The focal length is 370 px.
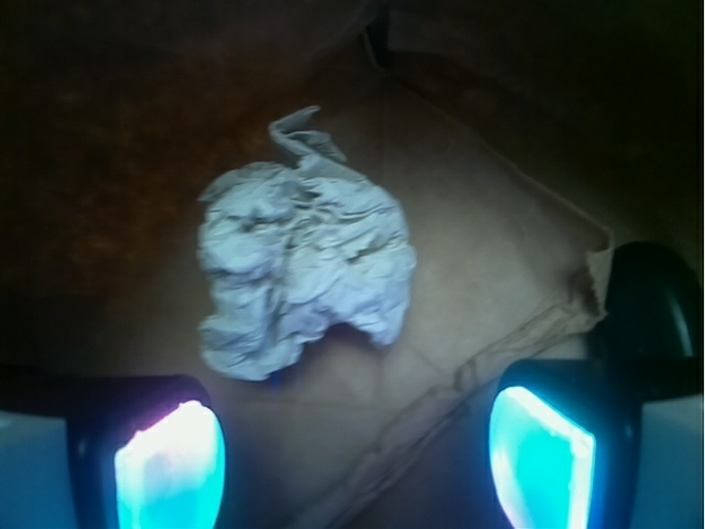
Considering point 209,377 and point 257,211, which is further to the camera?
point 209,377

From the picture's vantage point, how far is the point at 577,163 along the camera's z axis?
0.103 meters

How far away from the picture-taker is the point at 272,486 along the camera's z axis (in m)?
0.103

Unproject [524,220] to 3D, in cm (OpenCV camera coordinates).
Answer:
(5.8, -1.5, 10.9)

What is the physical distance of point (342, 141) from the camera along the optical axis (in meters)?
0.112

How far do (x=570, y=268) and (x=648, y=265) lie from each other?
19mm

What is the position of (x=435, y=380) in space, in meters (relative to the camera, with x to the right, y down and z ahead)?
(0.029, 0.032, 0.104)

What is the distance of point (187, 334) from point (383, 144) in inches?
3.33

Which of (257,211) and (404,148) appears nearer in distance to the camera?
(257,211)

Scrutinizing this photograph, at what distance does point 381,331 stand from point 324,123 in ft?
0.218

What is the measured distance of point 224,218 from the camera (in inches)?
3.02

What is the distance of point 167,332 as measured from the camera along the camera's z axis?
0.112m

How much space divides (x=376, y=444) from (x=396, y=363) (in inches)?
0.93

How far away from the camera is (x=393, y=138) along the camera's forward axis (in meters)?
0.112

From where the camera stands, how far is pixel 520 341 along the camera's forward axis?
0.329 feet

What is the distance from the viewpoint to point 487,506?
0.307 feet

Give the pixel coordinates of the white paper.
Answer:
[300, 266]
